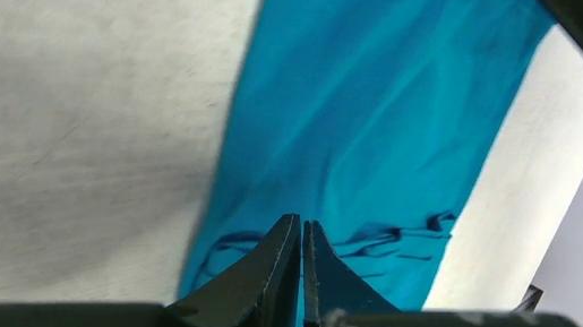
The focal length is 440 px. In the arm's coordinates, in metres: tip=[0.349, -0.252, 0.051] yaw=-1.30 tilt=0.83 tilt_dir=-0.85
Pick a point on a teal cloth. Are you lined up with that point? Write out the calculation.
Teal cloth: pixel (397, 36)
Spot straight below the gripper: (251, 193)
Offset right in the picture ≈ 0.073 m
Offset up in the picture ≈ 0.046 m
Picture right, in the arm's axes = (cos(yaw), sin(yaw)) = (cos(-1.30), sin(-1.30)) = (0.267, -0.964)
Picture up, in the arm's axes = (-sin(yaw), cos(yaw)) = (0.964, 0.267)
Move = offset right × picture right + offset up × picture up = 0.073 × (0.267, -0.964) + 0.046 × (0.964, 0.267) = (0.064, -0.058) m
Goal = tip + move = (0.349, -0.252) + (0.064, -0.058) = (0.413, -0.310) m
Distance to move = √(0.064² + (-0.058)²) = 0.086 m
Lined up (within 0.02 m)? 0.086 ≥ 0.02, so no
